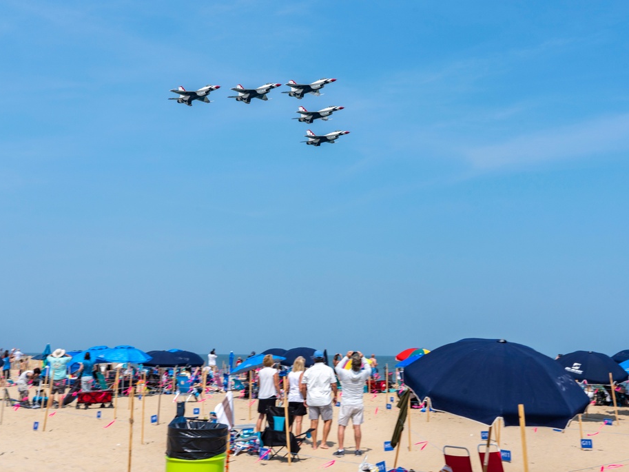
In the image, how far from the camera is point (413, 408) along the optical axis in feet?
63.1

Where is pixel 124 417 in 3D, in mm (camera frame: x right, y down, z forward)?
(-4823, 4593, 15858)

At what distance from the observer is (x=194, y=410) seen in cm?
1373

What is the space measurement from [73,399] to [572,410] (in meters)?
15.0

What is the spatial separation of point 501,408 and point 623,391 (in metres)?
15.6

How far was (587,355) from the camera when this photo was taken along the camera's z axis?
1788 centimetres

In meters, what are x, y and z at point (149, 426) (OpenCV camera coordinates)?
(-3.71, 4.28, 14.05)

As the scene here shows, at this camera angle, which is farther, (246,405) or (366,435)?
(246,405)

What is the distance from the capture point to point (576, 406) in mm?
6681

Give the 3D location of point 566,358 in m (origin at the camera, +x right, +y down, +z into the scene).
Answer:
(7.38, 3.59, 18.54)

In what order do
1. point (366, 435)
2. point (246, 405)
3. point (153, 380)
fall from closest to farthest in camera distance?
point (366, 435) < point (246, 405) < point (153, 380)

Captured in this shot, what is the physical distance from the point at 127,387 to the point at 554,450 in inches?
604

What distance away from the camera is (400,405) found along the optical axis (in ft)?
29.7

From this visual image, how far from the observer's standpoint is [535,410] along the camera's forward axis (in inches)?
255

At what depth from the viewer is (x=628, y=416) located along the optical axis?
1756 centimetres

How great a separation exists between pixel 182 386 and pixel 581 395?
48.4ft

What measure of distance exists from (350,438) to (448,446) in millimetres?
4947

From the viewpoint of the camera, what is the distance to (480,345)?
743cm

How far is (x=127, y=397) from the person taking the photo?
2164 centimetres

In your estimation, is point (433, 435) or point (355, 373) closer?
point (355, 373)

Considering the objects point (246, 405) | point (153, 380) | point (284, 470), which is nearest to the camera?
point (284, 470)

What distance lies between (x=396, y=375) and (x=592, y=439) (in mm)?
12439

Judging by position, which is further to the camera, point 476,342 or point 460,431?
point 460,431
